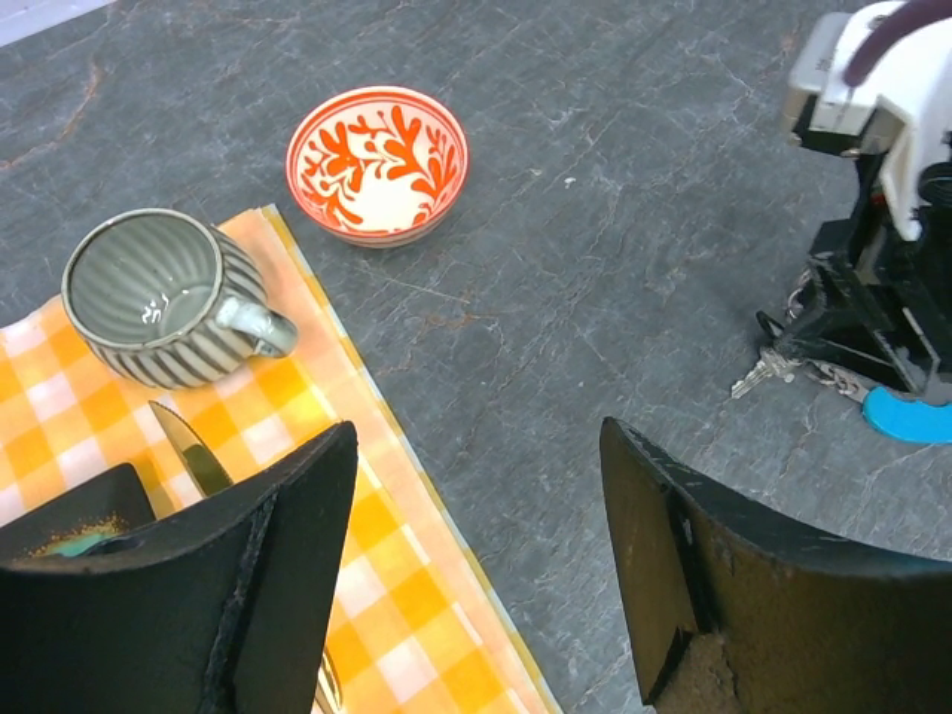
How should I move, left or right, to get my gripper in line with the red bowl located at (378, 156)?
Looks like left.
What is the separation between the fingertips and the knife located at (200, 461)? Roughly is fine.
That's about 27 cm.
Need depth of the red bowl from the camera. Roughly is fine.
41 cm from the camera.
